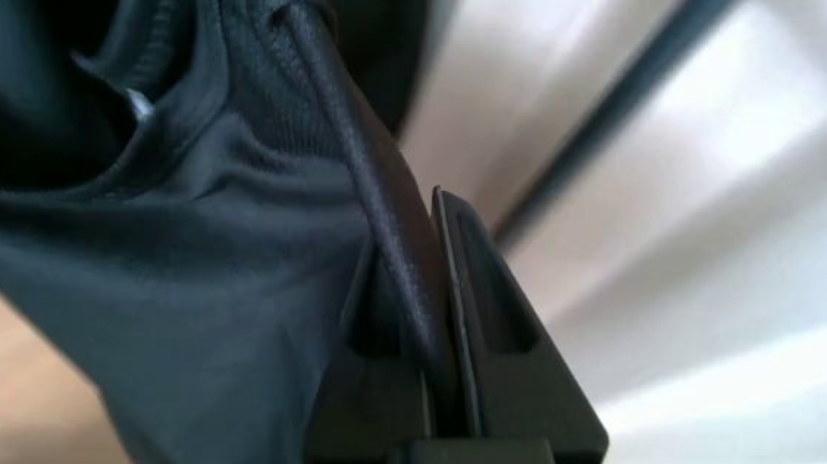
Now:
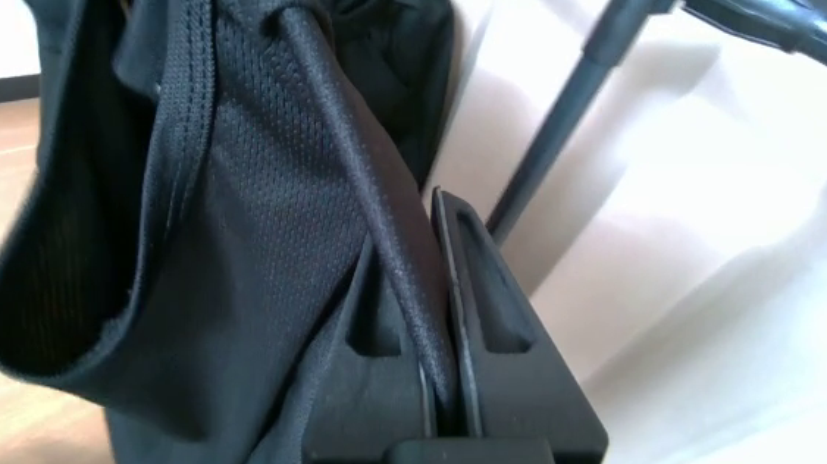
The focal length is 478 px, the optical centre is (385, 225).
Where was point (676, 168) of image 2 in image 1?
[726, 101]
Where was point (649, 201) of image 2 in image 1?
[688, 138]
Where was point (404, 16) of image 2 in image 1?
out of view
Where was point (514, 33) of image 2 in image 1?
out of view
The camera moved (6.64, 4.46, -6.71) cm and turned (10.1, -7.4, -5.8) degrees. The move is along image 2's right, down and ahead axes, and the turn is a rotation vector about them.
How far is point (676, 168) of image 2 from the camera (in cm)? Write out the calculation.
Same point in image 1: (726, 101)
Lens distortion: small
With the camera's turn undone = (726, 101) rotated by (-10.1, 7.4, 5.8) degrees = (826, 220)
Parallax in x = 826 - 676 = 150 px
Pixels from centre = 826 - 385 = 441 px
Depth = (focal length * move right - pixels from centre * move ahead) / parallax = (478 * 6.64 - 441 * (-6.71)) / 150 = (3173.92 - (-2959.11)) / 150 = 6133.03 / 150 = 40.9 cm
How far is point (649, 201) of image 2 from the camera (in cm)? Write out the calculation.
Same point in image 1: (688, 138)
Lens distortion: small
With the camera's turn undone = (688, 138) rotated by (-10.1, 7.4, 5.8) degrees = (782, 256)
Parallax in x = 782 - 649 = 133 px
Pixels from centre = 782 - 385 = 397 px
Depth = (focal length * move right - pixels from centre * move ahead) / parallax = (478 * 6.64 - 397 * (-6.71)) / 133 = (3173.92 - (-2663.87)) / 133 = 5837.79 / 133 = 43.9 cm
